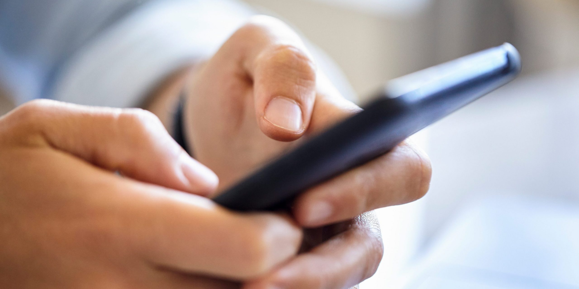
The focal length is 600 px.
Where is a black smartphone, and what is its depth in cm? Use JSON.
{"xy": [376, 126], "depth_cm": 21.0}
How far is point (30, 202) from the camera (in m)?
0.247
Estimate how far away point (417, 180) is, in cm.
29.1
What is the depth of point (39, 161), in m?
0.252
